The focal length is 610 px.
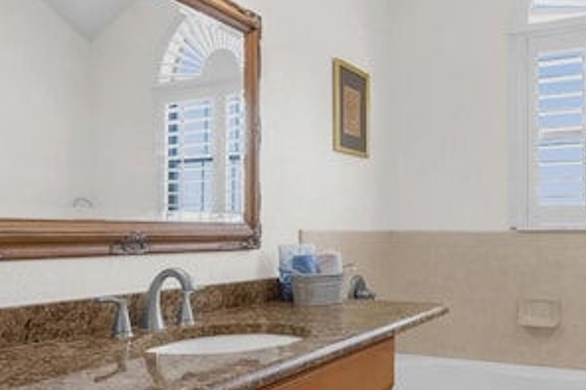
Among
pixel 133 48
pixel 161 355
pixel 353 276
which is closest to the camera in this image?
pixel 161 355

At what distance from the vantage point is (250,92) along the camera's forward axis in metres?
2.10

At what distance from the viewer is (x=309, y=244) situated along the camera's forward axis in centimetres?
231

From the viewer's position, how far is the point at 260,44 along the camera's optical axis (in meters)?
2.18

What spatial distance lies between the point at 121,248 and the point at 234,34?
2.76 feet

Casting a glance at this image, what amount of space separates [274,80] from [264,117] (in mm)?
163

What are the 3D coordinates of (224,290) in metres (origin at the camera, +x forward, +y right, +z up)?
(1.91, -0.20, -0.30)

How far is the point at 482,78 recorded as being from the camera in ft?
9.81

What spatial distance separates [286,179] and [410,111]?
1162mm

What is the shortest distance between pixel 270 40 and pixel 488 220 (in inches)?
56.4

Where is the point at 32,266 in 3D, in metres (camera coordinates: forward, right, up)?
(1.39, -0.56, -0.16)

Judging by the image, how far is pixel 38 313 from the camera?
4.45 feet

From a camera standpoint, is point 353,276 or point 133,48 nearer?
point 133,48

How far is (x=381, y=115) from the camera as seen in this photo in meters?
3.15

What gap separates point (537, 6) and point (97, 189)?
229 cm

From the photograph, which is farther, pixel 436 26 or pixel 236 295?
pixel 436 26

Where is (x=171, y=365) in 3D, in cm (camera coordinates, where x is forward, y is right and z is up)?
(107, -21, -30)

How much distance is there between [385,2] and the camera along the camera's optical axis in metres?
3.25

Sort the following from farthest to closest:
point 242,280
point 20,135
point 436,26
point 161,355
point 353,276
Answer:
1. point 436,26
2. point 353,276
3. point 242,280
4. point 20,135
5. point 161,355

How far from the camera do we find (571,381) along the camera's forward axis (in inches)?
102

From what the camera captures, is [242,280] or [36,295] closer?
[36,295]

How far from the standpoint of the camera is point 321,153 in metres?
2.57

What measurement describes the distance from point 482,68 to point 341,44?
76 cm
